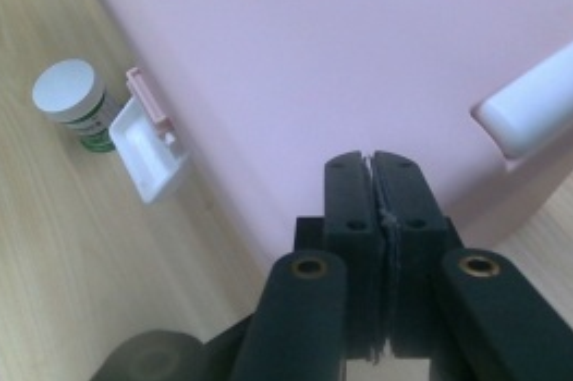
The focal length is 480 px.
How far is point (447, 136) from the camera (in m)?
0.118
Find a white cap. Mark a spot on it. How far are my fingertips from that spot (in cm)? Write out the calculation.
Where the fingertips would meet: at (363, 190), depth ≈ 11.2 cm
White cap: at (68, 92), depth ≈ 28.8 cm
Ahead = object depth - fingertip depth = 28.8 - 11.2 = 17.6 cm
Right of the fingertips ≈ -16.6 cm
Down from the fingertips ≈ -5.0 cm
Total distance = sqrt(ahead^2 + right^2 + down^2) = sqrt(17.6^2 + (-16.6)^2 + (-5.0)^2) = 24.7 cm
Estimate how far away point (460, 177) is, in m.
0.112
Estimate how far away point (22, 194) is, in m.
0.324
